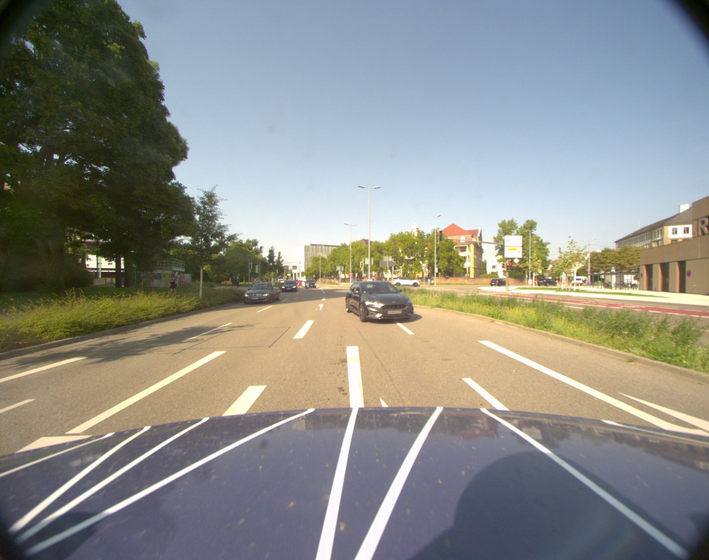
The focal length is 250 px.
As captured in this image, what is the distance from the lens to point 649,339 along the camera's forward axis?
5.00 m

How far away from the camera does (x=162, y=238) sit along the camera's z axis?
1612 centimetres

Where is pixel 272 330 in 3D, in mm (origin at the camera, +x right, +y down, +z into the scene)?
(-2782, 1612, 8349)

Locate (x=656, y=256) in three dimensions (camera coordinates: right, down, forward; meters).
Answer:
(30.33, -2.63, 25.14)

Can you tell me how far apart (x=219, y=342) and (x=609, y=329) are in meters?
9.41

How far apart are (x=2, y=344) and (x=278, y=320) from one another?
6733 mm

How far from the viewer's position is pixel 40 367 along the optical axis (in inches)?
204

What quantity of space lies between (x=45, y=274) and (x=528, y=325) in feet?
106

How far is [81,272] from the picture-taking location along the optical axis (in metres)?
26.5

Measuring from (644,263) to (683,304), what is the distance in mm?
19464

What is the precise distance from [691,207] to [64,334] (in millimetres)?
38543

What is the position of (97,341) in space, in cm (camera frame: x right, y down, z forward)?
(-760, 174, 732)

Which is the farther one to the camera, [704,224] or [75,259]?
[75,259]

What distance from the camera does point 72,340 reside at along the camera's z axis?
22.7 feet

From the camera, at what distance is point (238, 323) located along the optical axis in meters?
9.79

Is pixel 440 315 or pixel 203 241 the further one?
pixel 203 241

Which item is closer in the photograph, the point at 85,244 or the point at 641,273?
the point at 85,244

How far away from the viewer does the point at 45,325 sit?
6638 mm

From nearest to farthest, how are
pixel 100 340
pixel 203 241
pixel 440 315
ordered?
pixel 100 340 → pixel 440 315 → pixel 203 241

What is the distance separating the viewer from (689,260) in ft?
67.8

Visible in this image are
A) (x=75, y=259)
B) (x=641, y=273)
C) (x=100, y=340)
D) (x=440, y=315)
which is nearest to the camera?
(x=100, y=340)

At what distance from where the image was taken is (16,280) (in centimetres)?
1865

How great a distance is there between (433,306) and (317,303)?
8.33m
